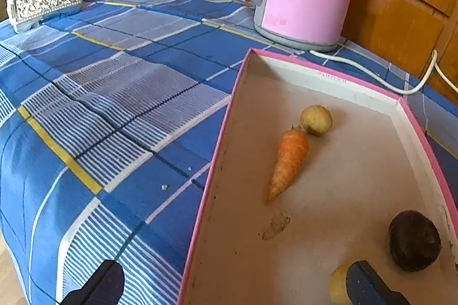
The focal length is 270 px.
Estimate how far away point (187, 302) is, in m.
0.12
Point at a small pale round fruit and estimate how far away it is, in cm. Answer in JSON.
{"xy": [317, 119], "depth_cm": 20.8}
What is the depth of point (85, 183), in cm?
16.0
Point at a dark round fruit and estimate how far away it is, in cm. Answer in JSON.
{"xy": [413, 240], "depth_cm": 14.0}
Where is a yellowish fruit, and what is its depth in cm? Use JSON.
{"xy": [339, 286], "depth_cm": 12.1}
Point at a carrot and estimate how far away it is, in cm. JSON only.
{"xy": [289, 161], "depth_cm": 17.6}
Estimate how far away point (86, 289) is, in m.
0.08
